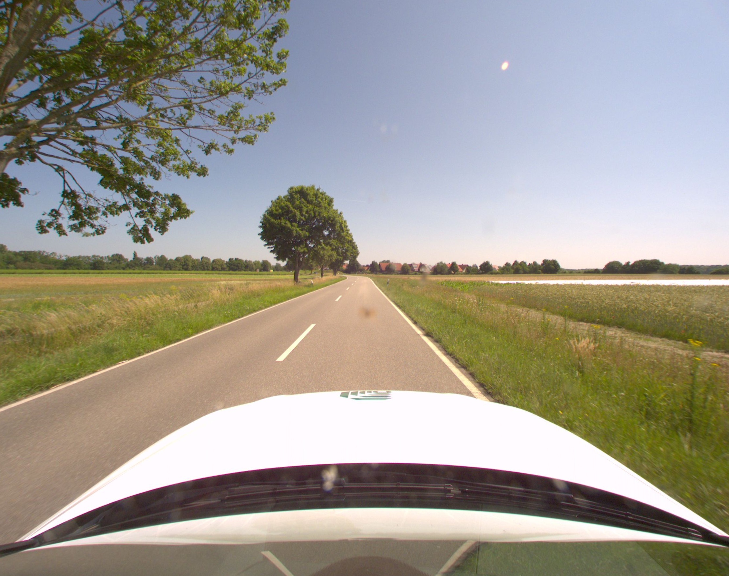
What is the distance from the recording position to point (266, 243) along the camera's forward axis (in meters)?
37.8

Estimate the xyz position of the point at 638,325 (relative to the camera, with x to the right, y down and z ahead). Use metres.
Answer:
(8.26, 1.09, 9.71)

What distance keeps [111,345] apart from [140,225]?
230 inches

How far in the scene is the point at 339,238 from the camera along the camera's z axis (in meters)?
36.5

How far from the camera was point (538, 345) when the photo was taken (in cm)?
615

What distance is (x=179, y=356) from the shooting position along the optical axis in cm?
607

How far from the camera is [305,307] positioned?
14.7 metres

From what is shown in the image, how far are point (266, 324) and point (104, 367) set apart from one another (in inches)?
174

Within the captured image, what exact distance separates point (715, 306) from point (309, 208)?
2985 centimetres

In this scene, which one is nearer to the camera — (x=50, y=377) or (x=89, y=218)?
(x=50, y=377)

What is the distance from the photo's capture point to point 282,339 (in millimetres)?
7511

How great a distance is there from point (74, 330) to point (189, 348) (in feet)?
10.0

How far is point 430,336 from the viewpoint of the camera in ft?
25.1

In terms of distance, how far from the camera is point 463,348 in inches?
226

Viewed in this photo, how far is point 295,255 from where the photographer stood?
113 ft

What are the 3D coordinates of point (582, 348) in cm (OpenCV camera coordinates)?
(366, 99, 541)

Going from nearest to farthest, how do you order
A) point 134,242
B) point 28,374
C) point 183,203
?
point 28,374 → point 134,242 → point 183,203

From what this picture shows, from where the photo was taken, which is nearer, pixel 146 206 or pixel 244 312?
pixel 146 206

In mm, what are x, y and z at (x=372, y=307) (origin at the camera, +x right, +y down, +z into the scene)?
(347, 820, 14214)

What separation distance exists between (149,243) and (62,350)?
5340 mm

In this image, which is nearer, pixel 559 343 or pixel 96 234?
pixel 559 343

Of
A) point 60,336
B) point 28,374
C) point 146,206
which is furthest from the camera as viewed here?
point 146,206

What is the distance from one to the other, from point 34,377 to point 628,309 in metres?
14.3
